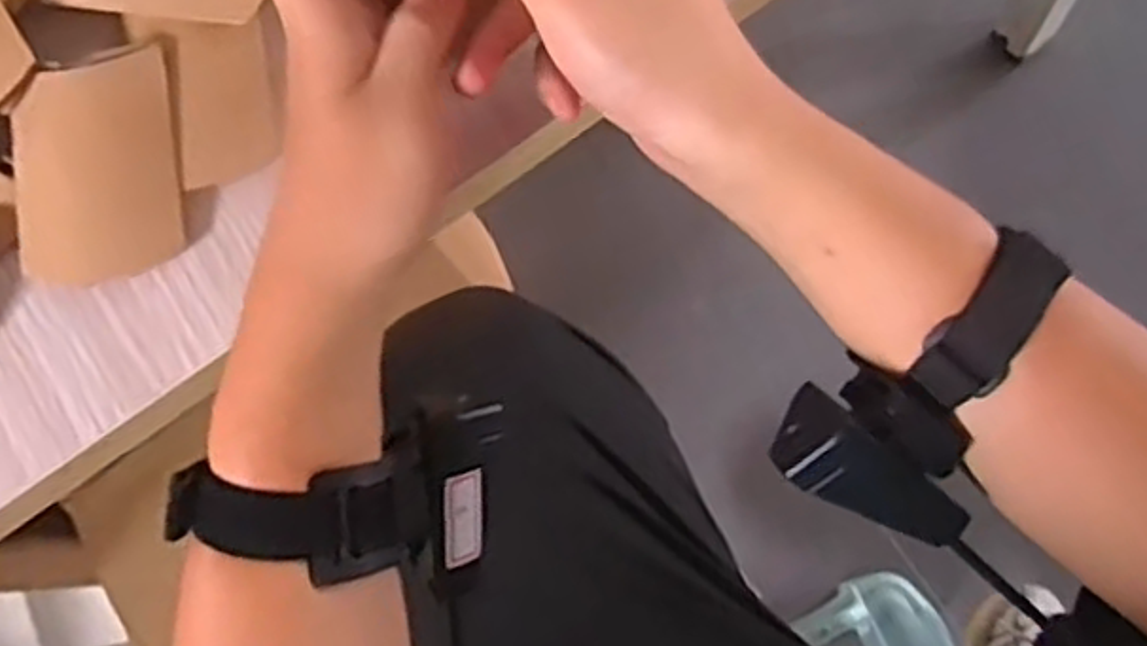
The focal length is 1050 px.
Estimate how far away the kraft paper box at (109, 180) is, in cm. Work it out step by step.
Opposite edges: (99, 56), (99, 284)
Physical size ≈ 8.5 cm
Apparent size = 284 − 56 = 228 px
Distance = focal length × physical size / apparent size = 1050 × 8.5 / 228 = 39.1 cm
